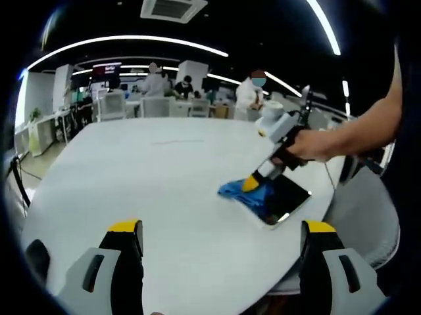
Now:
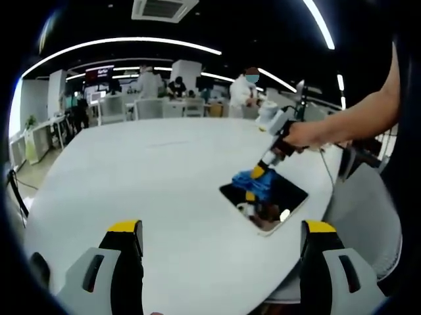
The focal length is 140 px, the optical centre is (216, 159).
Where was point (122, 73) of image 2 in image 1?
[128, 71]
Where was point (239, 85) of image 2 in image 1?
[245, 88]
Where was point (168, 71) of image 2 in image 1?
[175, 71]
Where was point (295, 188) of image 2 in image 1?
[298, 187]
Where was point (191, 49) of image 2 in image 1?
[198, 50]
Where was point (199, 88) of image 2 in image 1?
[205, 89]
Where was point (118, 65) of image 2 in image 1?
[125, 63]
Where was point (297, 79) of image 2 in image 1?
[302, 84]
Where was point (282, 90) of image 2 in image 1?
[287, 94]
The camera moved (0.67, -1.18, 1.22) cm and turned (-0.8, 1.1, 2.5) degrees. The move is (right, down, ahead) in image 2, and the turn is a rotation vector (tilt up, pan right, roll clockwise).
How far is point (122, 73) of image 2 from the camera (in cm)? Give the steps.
In image 1: (128, 71)
Lens distortion: too large to triangulate
Estimated depth: about 351.6 cm
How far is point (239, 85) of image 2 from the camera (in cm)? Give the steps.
In image 1: (245, 88)
Lens distortion: too large to triangulate
Estimated depth: about 172.0 cm
